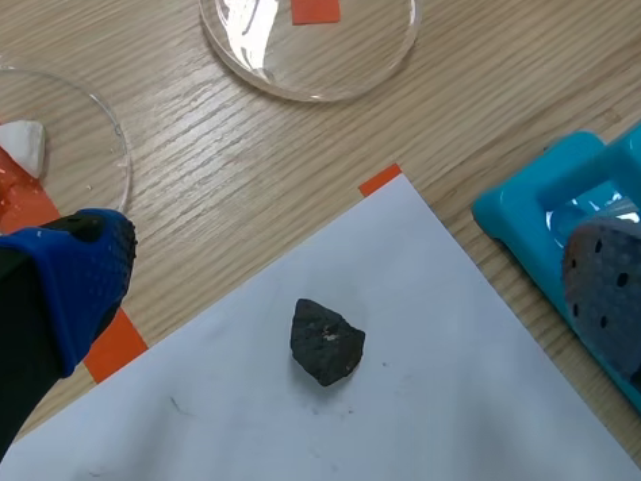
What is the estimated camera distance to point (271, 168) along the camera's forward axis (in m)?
0.201

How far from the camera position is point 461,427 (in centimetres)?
18.8

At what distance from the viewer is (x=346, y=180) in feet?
0.674

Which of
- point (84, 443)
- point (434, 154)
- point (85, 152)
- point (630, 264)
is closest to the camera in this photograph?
point (630, 264)

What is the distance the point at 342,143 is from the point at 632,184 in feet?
0.330

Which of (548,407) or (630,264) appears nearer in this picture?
(630,264)

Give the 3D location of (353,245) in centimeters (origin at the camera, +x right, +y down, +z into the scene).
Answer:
(1.2, 0.2, 19.8)

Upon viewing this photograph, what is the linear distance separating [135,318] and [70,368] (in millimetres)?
85

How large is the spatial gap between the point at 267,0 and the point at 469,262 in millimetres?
135

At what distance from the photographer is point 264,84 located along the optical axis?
0.684 ft

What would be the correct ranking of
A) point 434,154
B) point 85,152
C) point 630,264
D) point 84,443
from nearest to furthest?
point 630,264 → point 84,443 → point 85,152 → point 434,154

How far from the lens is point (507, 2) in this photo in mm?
240

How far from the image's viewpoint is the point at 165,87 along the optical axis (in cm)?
20.3

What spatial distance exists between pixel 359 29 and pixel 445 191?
0.078 m

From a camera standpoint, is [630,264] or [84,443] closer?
[630,264]

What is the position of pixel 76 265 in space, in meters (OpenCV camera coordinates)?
(-0.043, 0.004, 0.090)

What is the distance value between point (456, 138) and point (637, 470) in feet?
0.452

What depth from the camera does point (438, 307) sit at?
19.8 cm

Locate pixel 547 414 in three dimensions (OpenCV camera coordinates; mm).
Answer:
(81, 62, 195)

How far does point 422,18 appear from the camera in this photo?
23.0 cm

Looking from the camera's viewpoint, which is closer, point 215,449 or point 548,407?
point 215,449

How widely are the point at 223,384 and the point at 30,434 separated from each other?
0.207ft

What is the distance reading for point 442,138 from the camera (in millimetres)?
217
